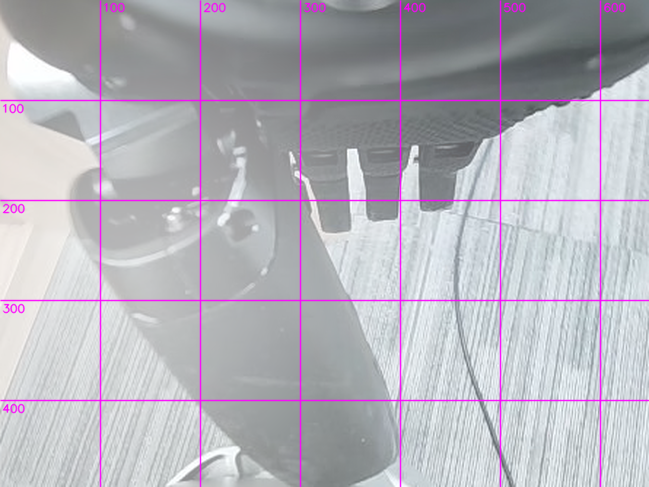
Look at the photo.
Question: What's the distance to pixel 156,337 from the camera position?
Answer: 7.2 cm

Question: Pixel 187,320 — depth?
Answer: 6.8 cm

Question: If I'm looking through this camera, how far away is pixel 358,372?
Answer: 10.0 cm

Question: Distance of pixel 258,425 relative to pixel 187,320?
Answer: 3.2 cm

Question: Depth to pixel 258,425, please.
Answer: 8.6 cm

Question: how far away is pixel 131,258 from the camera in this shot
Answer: 6.1 cm

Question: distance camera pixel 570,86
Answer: 5.9 cm

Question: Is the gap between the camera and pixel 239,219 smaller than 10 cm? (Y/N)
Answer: Y

